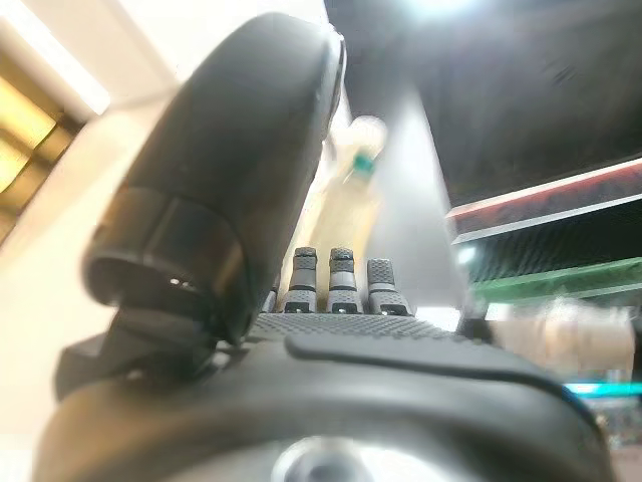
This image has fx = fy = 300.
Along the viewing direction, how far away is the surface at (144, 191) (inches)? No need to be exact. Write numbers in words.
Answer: two inches
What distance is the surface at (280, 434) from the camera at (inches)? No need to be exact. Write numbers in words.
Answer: two inches
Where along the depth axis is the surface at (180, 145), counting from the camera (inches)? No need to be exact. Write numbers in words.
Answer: two inches
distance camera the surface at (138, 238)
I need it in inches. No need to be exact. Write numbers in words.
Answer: two inches
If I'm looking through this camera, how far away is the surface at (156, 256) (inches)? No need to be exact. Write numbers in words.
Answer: two inches
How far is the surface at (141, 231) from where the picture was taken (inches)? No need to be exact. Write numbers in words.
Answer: two inches
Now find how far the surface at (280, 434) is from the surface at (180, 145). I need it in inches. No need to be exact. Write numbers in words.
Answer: two inches
